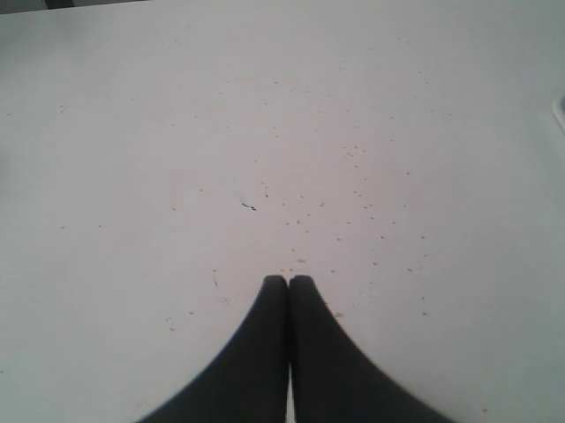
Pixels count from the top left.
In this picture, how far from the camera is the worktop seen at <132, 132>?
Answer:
As far as I can tell, the worktop seen at <132, 132> is 41.3 centimetres from the camera.
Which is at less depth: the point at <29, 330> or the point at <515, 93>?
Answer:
Out of the point at <29, 330> and the point at <515, 93>, closest to the camera is the point at <29, 330>.
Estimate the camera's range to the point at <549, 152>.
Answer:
The estimated depth of the point at <549, 152> from the camera is 34.6 centimetres.
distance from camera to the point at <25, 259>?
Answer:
The camera sees the point at <25, 259> at a depth of 30.8 centimetres.
